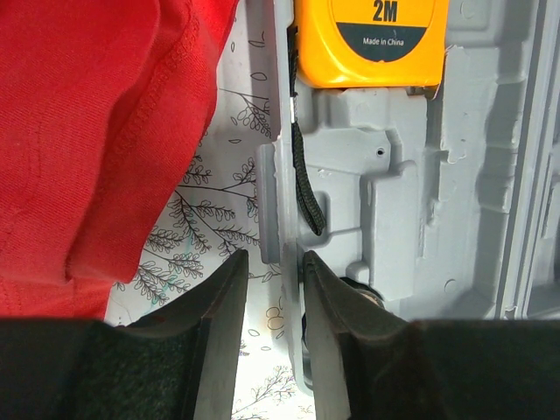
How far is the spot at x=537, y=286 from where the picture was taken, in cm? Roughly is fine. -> 20 cm
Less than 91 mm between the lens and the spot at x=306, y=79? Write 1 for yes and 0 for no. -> 0
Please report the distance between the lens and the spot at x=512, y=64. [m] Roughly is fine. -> 0.15 m
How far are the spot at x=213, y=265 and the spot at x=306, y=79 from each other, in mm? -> 86 mm
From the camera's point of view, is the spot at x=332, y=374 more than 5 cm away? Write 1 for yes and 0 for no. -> 1
